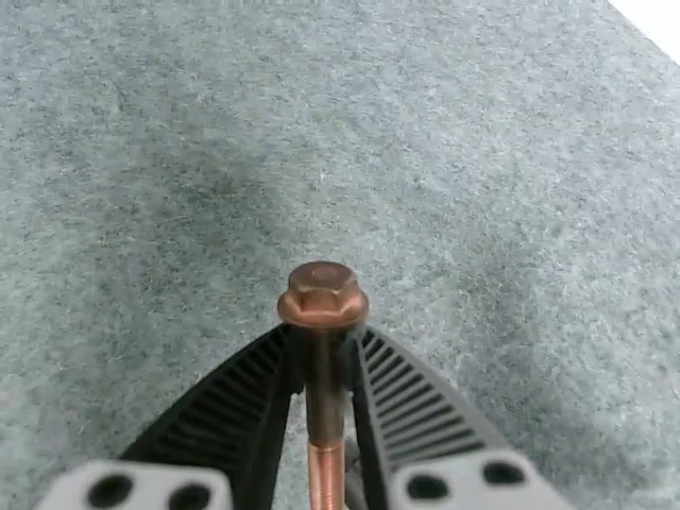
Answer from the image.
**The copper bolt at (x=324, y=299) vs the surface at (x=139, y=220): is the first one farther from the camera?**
no

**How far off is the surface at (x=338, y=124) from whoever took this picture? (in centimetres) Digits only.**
29.9

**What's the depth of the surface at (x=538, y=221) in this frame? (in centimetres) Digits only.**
29.5

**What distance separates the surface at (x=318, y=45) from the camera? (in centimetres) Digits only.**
32.2

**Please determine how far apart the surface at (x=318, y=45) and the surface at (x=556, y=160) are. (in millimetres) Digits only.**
176

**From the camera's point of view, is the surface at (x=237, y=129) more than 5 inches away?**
yes

